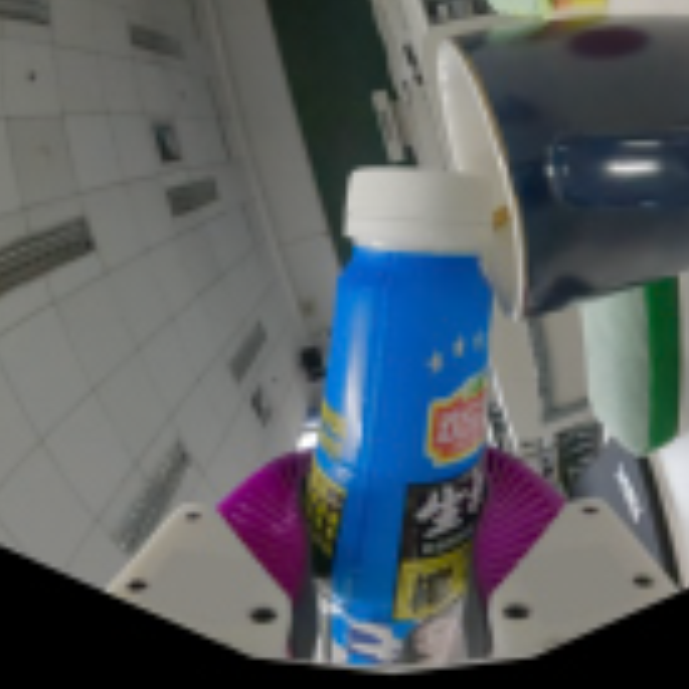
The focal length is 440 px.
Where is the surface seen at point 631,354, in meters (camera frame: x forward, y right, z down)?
(0.222, 0.168, 0.012)

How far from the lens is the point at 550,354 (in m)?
0.888

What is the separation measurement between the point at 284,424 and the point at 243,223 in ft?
8.546

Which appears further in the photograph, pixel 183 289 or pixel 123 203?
pixel 183 289

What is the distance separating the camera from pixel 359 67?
16.808ft

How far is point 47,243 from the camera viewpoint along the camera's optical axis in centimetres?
218.1

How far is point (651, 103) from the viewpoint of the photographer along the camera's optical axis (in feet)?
0.235

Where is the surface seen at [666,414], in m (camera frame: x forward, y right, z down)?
(0.216, 0.194, 0.052)

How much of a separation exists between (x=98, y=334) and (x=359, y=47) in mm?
4974

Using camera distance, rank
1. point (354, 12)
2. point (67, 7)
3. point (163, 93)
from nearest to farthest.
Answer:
point (67, 7) < point (163, 93) < point (354, 12)

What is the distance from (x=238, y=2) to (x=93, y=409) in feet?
19.075

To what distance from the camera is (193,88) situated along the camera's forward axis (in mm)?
4435

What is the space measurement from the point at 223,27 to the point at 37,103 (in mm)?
4259

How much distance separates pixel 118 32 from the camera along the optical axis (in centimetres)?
286.5

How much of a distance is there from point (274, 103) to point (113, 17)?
9.854 feet

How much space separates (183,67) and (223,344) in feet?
10.699

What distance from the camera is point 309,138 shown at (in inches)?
221.34

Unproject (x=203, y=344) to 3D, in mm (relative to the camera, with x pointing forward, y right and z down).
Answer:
(3945, -1305, 30)

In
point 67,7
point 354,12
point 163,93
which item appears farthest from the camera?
point 354,12

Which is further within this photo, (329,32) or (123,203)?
(329,32)

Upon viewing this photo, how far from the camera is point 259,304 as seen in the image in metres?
5.474

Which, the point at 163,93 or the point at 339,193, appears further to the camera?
the point at 339,193

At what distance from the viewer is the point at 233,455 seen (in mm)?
3982
